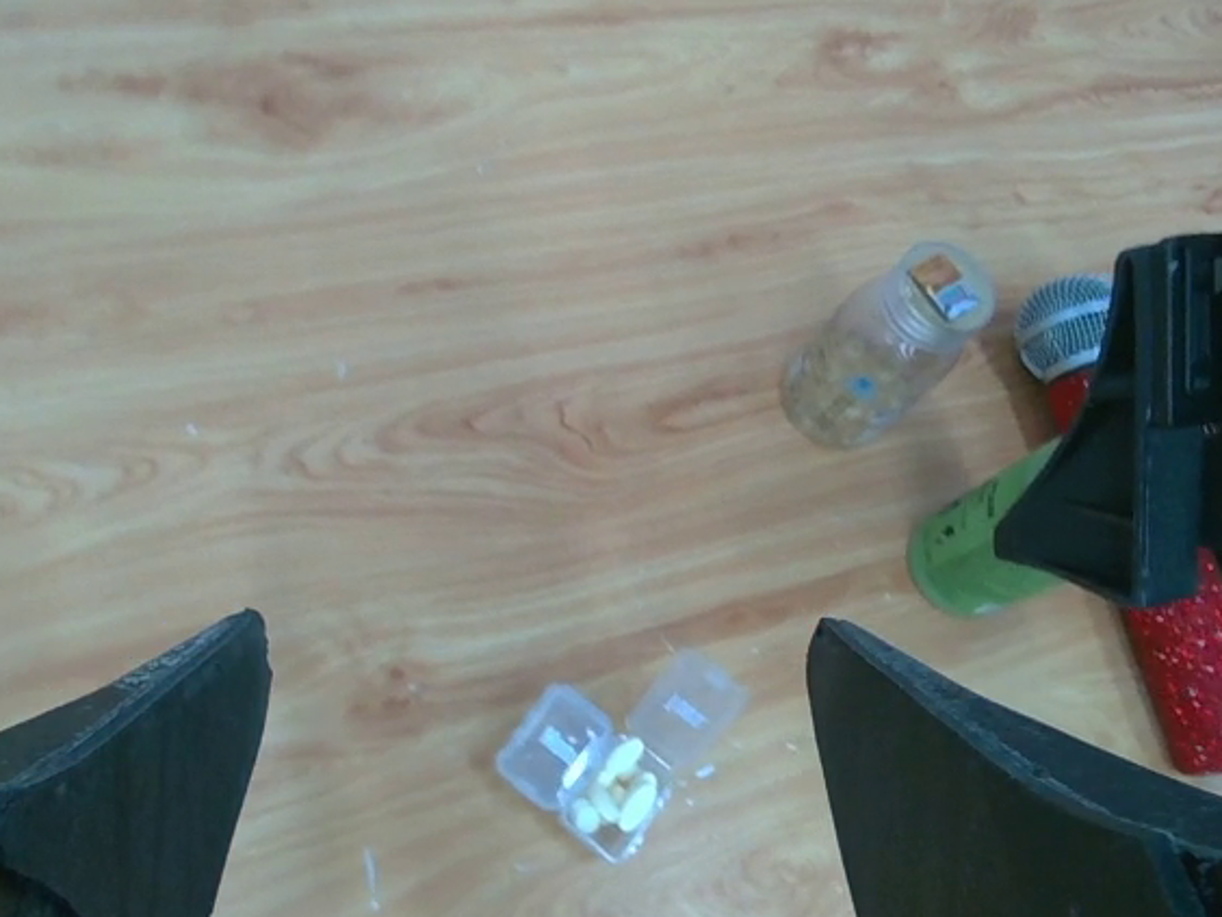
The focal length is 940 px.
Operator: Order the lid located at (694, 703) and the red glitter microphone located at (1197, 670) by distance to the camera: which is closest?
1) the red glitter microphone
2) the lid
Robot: 2) the lid
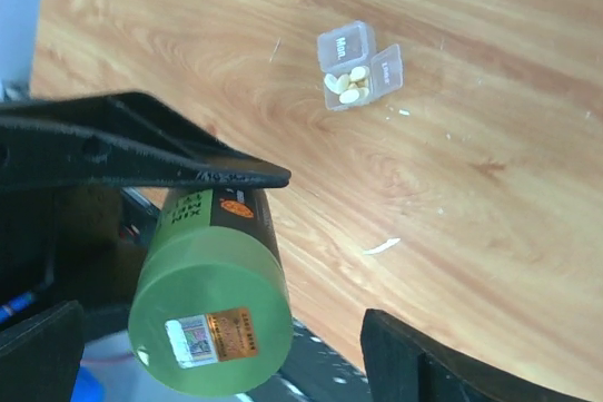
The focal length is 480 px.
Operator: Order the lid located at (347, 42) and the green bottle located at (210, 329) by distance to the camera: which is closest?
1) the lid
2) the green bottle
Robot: 2) the green bottle
